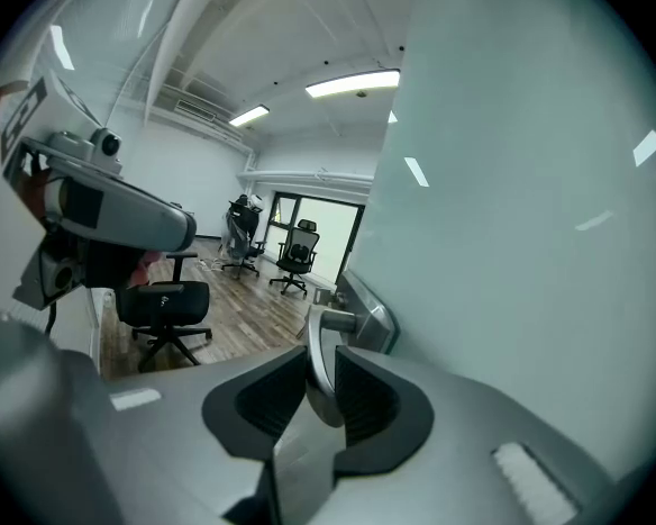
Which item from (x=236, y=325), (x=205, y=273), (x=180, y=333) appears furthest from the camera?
(x=205, y=273)

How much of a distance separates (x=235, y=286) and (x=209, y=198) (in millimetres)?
2780

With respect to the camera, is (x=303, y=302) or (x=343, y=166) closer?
(x=303, y=302)

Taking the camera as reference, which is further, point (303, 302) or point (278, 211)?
point (278, 211)

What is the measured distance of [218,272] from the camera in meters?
2.368

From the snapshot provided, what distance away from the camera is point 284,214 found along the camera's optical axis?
3.961 metres

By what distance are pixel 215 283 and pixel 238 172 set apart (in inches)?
129.59

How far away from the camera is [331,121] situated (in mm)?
2685

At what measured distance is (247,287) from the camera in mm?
2280

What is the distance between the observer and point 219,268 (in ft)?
8.281

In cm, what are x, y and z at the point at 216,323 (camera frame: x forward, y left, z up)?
(141.6, 108.7, -59.6)

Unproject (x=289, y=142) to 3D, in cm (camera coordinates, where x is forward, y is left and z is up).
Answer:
(346.1, 89.1, 284.4)

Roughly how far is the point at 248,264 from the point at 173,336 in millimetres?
1966

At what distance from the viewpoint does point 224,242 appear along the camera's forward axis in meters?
2.435

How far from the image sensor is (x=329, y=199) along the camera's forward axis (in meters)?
3.344

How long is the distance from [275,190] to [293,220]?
0.978 meters

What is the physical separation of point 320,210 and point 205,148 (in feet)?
10.317

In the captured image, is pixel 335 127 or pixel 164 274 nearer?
pixel 164 274

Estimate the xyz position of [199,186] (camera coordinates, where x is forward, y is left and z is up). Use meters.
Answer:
(3.180, 2.993, 1.803)

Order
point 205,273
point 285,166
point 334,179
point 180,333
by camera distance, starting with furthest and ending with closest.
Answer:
point 285,166, point 334,179, point 205,273, point 180,333

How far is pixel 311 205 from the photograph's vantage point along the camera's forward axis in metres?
3.586

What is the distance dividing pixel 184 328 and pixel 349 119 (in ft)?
12.591

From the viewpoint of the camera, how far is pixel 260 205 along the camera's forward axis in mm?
2860
